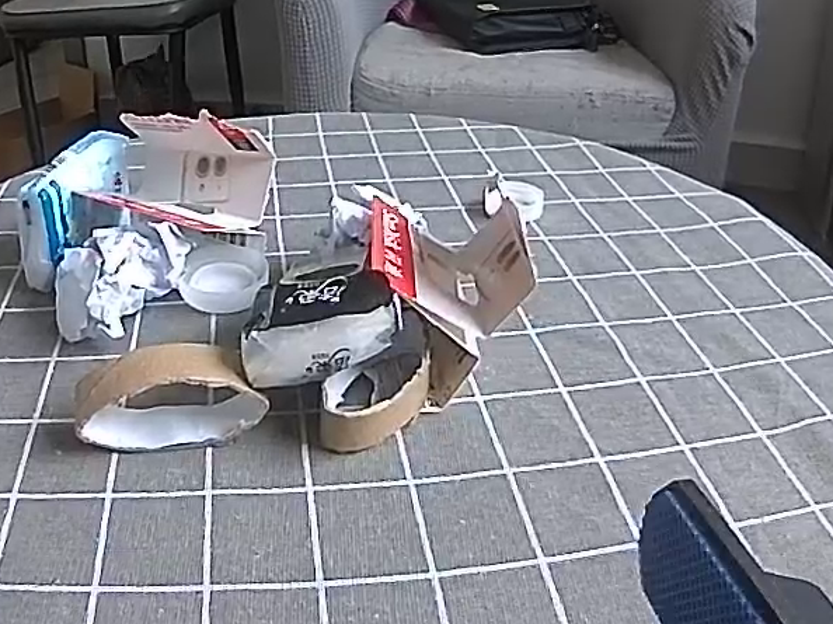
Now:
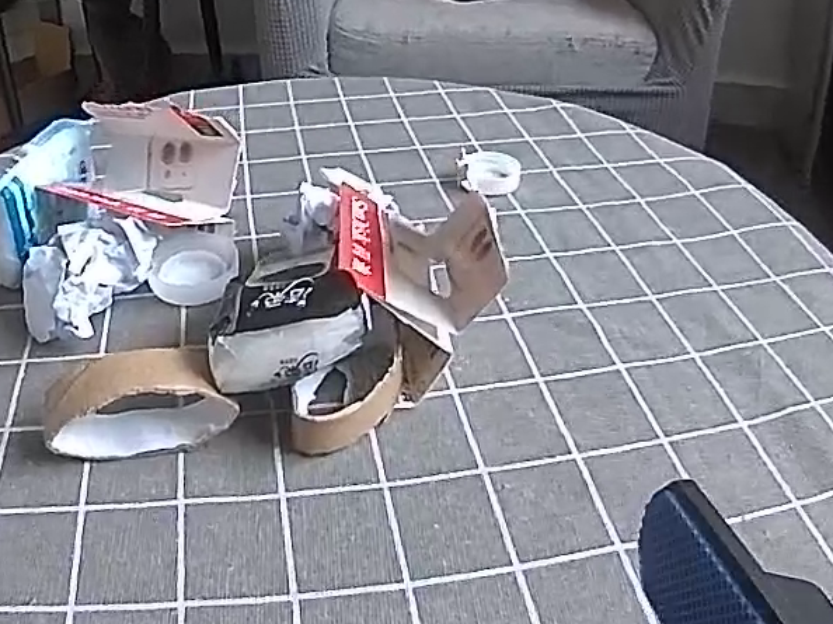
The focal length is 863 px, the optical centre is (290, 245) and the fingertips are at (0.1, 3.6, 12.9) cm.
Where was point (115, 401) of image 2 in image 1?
[147, 391]
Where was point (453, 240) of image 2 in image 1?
[479, 257]
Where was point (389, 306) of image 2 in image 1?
[419, 308]
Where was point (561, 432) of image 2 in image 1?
[584, 438]
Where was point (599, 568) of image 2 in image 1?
[623, 564]
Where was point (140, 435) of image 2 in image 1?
[170, 429]
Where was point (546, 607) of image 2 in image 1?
[571, 599]
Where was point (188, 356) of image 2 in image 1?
[220, 353]
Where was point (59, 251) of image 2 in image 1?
[94, 252]
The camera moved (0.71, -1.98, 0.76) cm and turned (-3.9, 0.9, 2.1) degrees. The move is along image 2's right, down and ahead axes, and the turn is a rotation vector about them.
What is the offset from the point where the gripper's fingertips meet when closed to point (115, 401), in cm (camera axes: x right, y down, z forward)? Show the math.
In image 1: (147, 391)
Lens distortion: small
Without the rotation = (147, 391) rotated by (3.9, -0.9, -2.1) degrees = (139, 337)
Parallax in y = 337 - 401 = -64 px
Pixels from centre = 337 - 245 = 92 px
Depth = (focal length * move down - pixels from centre * move ahead) / parallax = (863 * (-1.98) - 92 * 0.76) / (-64) = (-1708.74 - 69.92) / (-64) = -1778.66 / (-64) = 27.8 cm
Right of the camera ≈ -5.8 cm
Down from the camera ≈ 5.2 cm
Offset = (right, down, depth) - fingertips = (-5.8, 5.2, 27.8) - (0.1, 3.6, 12.9) = (-5.9, 1.6, 14.9) cm
If I closed now, would that point be between the fingertips? no
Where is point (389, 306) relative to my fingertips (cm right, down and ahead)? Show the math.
In image 1: (419, 308)
Lens distortion: small
Without the rotation = (419, 308) rotated by (3.9, -0.9, -2.1) degrees = (406, 245)
Parallax in y = 245 - 306 = -61 px
Pixels from centre = 245 - 245 = 0 px
Depth = (focal length * move down - pixels from centre * move ahead) / parallax = (863 * (-1.98) - 0 * 0.76) / (-61) = (-1708.74 - 0) / (-61) = -1708.74 / (-61) = 28.0 cm
Right of the camera = (x - centre x) * depth / focal length = (389 - 290) * 28.0 / 863 = 3.2 cm
Down from the camera = (y - centre y) * depth / focal length = (306 - 245) * 28.0 / 863 = 2.0 cm
Offset = (right, down, depth) - fingertips = (3.2, 2.0, 28.0) - (0.1, 3.6, 12.9) = (3.1, -1.6, 15.1) cm
If I closed now, would that point be between the fingertips? no
